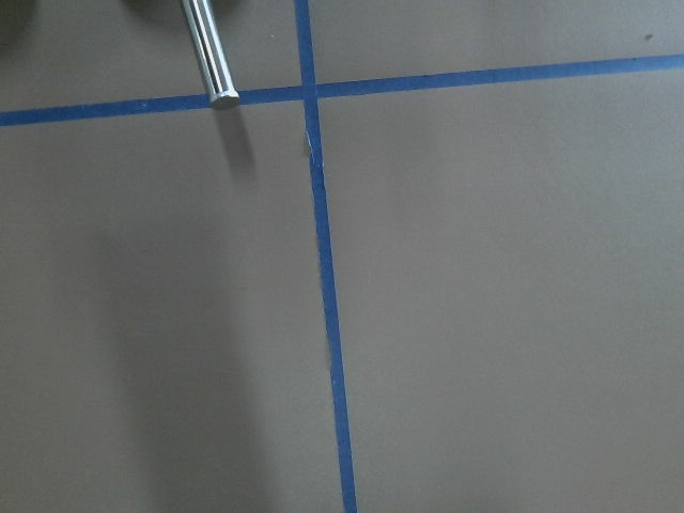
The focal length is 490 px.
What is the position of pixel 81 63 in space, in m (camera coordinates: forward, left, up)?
(0.348, 0.185, 0.135)

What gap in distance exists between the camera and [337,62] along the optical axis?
359 mm

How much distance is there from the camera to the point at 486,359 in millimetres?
377

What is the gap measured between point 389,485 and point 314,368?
10.8 centimetres

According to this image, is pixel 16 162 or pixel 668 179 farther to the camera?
pixel 668 179

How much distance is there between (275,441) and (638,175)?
34.1 centimetres

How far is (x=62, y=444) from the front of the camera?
0.36 meters

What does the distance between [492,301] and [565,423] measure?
11.3 cm

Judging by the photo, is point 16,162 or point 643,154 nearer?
point 16,162

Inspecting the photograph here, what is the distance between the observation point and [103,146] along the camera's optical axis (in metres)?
0.35

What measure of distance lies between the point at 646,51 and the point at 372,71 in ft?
0.68

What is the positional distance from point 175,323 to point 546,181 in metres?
0.30

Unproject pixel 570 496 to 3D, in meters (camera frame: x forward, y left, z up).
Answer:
(0.387, -0.178, -0.190)

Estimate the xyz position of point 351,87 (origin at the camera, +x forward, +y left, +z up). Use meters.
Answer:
(0.360, -0.006, 0.122)

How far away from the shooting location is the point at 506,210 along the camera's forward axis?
0.37 meters

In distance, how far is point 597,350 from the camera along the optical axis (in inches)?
15.02

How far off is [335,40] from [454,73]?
0.298ft

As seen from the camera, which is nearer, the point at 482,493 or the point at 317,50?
the point at 317,50

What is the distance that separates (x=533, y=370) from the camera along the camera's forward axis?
1.245 feet

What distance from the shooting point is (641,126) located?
0.37 metres

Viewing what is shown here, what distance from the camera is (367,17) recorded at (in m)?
0.36
